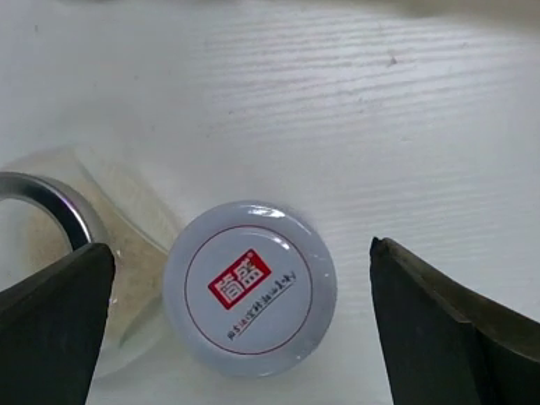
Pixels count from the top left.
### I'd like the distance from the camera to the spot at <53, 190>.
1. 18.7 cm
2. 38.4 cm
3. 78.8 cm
1

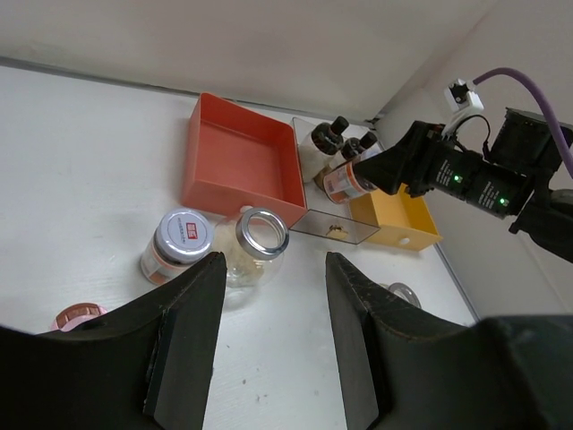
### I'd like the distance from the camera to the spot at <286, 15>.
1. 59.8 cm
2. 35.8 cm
1

